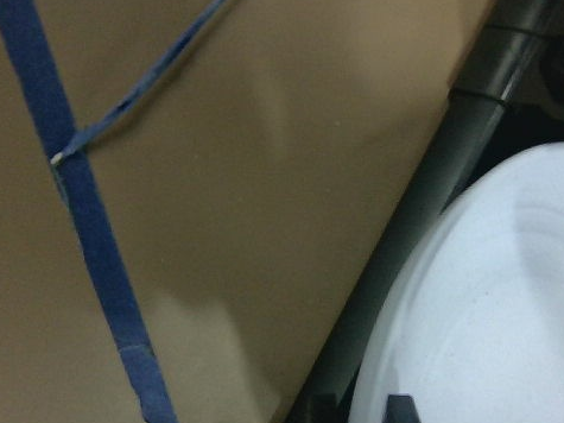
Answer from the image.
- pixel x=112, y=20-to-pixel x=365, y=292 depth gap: 4 cm.
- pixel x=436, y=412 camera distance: 18 cm.
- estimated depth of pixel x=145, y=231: 17 cm.
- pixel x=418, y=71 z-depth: 19 cm.
